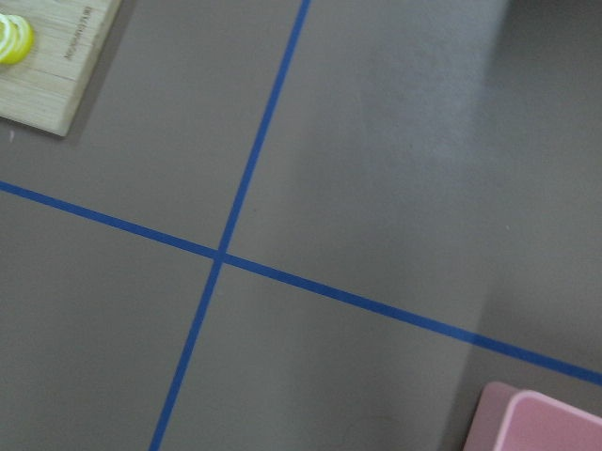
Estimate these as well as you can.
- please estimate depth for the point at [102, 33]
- The camera is 20.2 inches from the point at [102, 33].
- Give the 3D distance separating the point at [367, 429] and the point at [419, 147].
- Close to 10.9 inches.
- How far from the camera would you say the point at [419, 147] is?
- It's about 17.3 inches away.
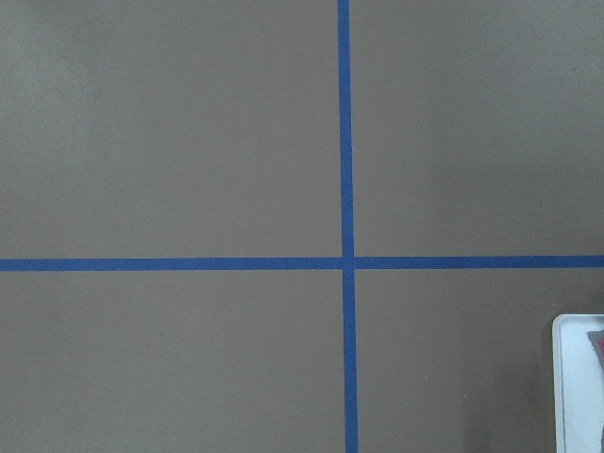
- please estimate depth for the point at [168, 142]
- The camera is 14.7 inches from the point at [168, 142].
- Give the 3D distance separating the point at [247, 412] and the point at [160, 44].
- Close to 12.6 inches.
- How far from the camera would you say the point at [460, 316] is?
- It's about 14.1 inches away.
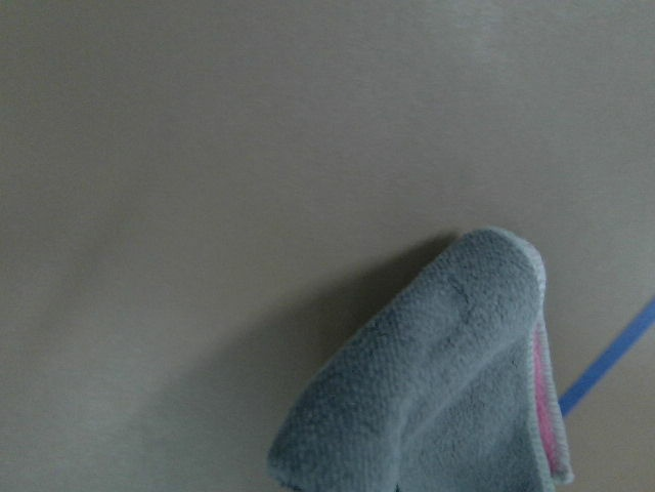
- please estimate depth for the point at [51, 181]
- The camera is 6.8 inches from the point at [51, 181].
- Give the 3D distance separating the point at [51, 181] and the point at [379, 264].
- Close to 5.0 inches.
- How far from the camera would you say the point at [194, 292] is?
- It's about 7.5 inches away.
